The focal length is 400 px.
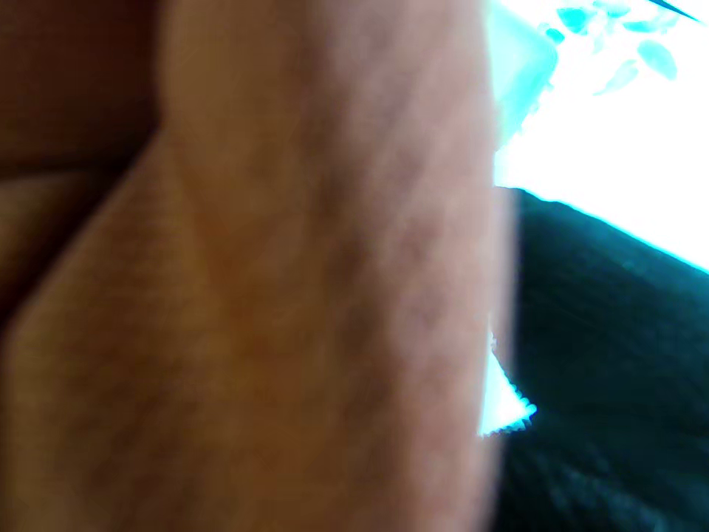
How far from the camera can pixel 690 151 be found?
73.4 cm

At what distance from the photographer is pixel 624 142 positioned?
74.0 cm

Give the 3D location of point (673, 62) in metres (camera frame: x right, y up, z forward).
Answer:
(0.603, 0.387, 0.798)

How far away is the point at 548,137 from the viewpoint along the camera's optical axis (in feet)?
2.424

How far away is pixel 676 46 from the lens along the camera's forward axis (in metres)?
0.810

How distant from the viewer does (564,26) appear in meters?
0.829

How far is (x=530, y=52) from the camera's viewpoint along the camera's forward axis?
2.428 feet

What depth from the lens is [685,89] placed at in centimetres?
77.6

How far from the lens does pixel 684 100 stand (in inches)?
30.27

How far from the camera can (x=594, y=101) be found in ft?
2.520

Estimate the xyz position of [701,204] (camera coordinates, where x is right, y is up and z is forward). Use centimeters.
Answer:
(57.4, 10.2, 70.2)

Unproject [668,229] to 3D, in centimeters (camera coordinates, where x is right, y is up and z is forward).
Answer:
(50.8, 5.9, 68.7)

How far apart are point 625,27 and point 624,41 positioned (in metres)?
0.038
